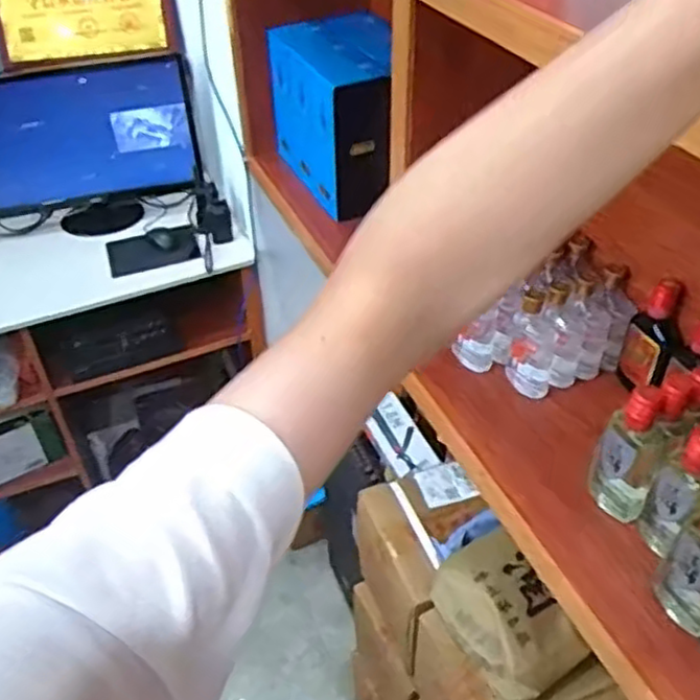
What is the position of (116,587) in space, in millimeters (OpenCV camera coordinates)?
(-76, 77, 234)

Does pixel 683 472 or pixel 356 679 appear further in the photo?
pixel 356 679

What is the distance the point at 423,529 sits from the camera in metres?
1.140

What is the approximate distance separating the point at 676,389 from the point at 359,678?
1035 millimetres

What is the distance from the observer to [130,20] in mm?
1653

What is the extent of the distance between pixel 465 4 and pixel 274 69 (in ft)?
2.244

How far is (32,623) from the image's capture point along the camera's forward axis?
0.213m

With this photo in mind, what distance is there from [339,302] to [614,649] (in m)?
0.554

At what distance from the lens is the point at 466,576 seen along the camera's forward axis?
101.0cm

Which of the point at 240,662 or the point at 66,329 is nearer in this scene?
the point at 66,329

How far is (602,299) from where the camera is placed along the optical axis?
2.992 feet

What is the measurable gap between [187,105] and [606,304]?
1.068 metres

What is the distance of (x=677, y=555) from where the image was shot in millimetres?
676

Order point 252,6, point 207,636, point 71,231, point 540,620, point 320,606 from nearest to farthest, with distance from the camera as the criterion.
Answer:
point 207,636, point 540,620, point 252,6, point 71,231, point 320,606

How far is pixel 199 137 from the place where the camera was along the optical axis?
1.604 metres

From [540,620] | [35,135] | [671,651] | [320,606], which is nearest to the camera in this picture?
[671,651]

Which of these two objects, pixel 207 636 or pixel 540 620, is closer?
pixel 207 636

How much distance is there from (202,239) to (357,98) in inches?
24.16

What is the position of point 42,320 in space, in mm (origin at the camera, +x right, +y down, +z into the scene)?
(-605, -59, 1428)

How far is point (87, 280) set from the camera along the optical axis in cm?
153.1

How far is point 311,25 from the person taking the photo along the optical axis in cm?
130.3

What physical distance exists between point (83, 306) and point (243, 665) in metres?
0.899

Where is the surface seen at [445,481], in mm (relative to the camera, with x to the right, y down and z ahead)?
(156, 215, 1213)
